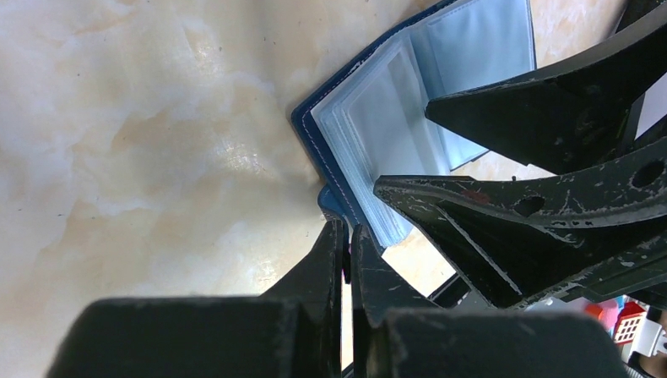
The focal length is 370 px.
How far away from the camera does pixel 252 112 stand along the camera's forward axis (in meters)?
0.15

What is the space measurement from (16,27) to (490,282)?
0.18m

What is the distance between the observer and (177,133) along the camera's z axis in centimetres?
13.1

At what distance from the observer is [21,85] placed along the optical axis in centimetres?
10.1

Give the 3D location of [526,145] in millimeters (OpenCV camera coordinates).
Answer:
(99, -22, 183)

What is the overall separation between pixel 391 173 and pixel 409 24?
79 mm

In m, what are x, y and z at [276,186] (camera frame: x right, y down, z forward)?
(-0.025, -0.001, 0.164)

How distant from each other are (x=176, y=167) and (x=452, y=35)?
0.15 metres

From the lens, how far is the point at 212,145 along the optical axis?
14.0 centimetres

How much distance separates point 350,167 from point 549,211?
9.5 centimetres

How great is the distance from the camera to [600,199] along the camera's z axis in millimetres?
91

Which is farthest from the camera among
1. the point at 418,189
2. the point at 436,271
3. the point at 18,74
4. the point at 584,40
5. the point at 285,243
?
the point at 584,40

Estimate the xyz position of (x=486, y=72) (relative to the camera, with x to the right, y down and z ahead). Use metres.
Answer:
(0.086, -0.065, 0.200)

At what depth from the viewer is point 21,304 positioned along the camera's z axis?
11.5 centimetres

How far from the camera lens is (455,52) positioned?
18.9 centimetres

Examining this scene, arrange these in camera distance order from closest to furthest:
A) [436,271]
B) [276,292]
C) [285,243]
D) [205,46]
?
[276,292] < [205,46] < [285,243] < [436,271]

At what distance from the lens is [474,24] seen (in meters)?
0.18

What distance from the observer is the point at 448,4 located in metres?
0.20

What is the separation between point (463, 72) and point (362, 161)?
0.08 metres

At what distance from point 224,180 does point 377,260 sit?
0.08 metres

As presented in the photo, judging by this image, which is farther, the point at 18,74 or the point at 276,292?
the point at 18,74

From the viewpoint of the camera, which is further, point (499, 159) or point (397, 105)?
point (499, 159)

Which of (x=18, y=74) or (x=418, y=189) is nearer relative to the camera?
(x=18, y=74)
